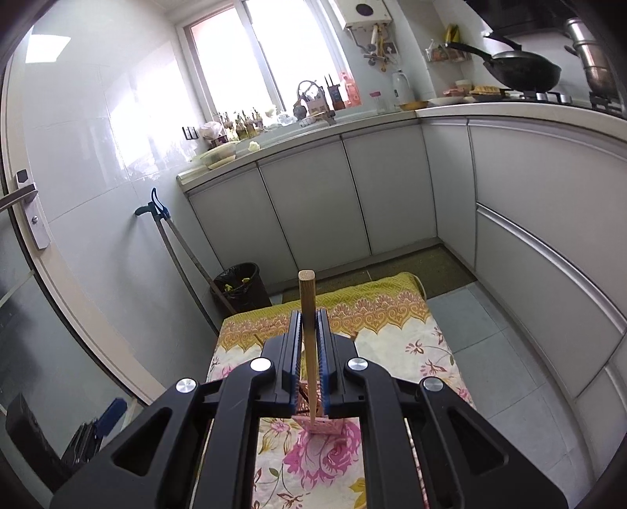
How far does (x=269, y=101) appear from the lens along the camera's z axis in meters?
1.452

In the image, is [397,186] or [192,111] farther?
[192,111]

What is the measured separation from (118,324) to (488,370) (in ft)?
3.865

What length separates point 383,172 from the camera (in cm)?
106.3

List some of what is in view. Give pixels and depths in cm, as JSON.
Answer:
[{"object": "pink basket", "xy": [327, 427], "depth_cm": 34.2}]

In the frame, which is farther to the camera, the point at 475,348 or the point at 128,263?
the point at 475,348

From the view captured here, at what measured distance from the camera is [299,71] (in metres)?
1.343

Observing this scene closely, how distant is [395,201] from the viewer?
1.134 meters

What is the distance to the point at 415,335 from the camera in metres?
0.504

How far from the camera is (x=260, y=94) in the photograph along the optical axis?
1.427 m

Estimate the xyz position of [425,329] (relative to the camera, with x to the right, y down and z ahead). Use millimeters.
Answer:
(272, 165, 503)

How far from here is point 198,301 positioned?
0.861 meters

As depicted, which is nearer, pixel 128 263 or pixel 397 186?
pixel 128 263

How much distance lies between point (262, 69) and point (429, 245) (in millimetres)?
1651

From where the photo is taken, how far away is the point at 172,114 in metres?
1.047

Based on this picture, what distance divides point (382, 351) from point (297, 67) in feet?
5.918

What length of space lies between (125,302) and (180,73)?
1.625 m

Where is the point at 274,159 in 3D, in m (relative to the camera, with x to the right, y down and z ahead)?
(-0.159, -0.454, 1.025)
